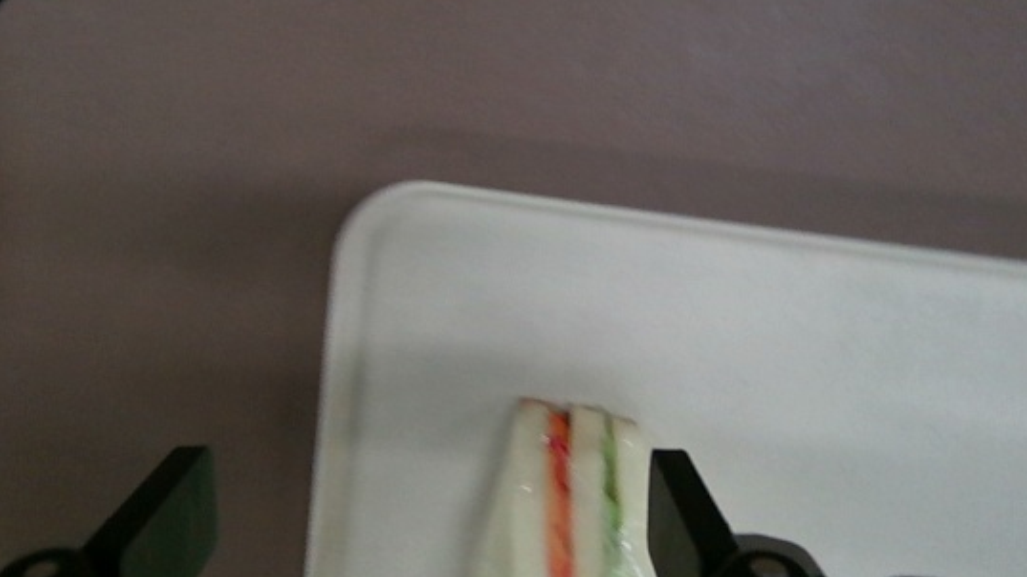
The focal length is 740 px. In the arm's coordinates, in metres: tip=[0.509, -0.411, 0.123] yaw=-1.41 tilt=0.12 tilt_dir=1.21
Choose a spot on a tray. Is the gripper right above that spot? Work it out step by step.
Tray: at (880, 404)
Where the gripper would land: (490, 326)
Error right in the picture ≈ 0.144 m
Error up in the picture ≈ -0.028 m
Picture right, in the arm's axes = (cos(yaw), sin(yaw)) = (cos(-1.41), sin(-1.41)) = (0.160, -0.987)
Picture up, in the arm's axes = (-sin(yaw), cos(yaw)) = (0.987, 0.160)
Move = error right · picture right + error up · picture up = 0.144 · (0.160, -0.987) + (-0.028) · (0.987, 0.160) = (-0.005, -0.147) m
Target = tip + move = (0.509, -0.411) + (-0.005, -0.147) = (0.504, -0.558) m
Distance to move = √((-0.005)² + (-0.147)²) = 0.147 m
Lined up (within 0.02 m)? 0.147 ≥ 0.02, so no
